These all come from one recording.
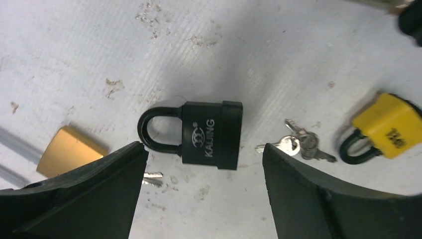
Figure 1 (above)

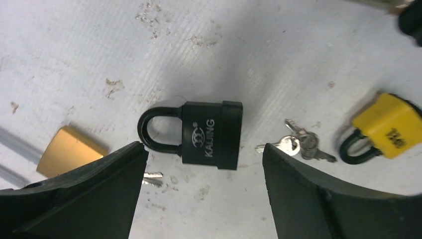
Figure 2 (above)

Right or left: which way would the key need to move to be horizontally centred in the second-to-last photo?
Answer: left
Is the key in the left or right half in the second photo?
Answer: right
